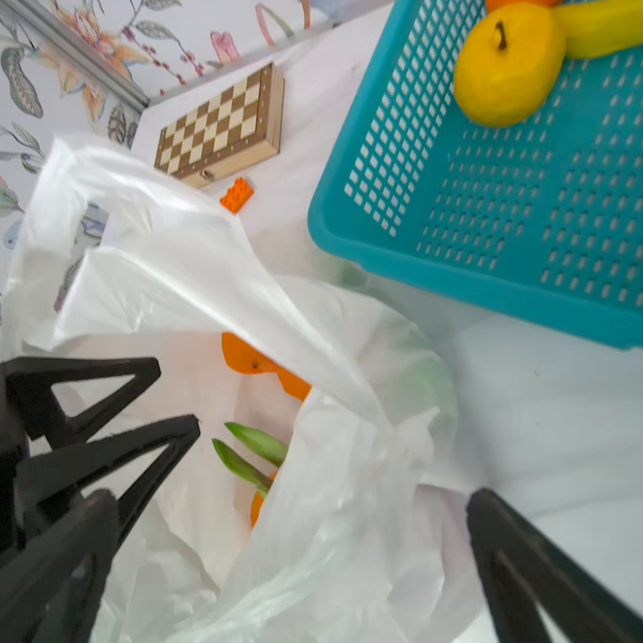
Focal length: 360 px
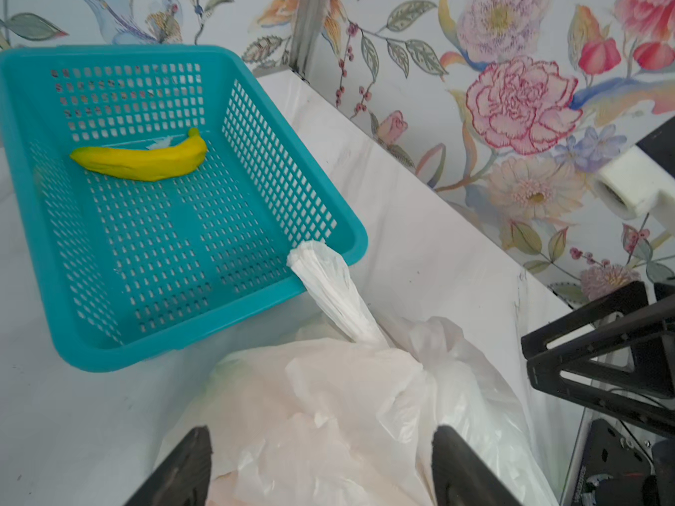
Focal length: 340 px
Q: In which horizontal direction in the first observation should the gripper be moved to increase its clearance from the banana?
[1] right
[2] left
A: [2] left
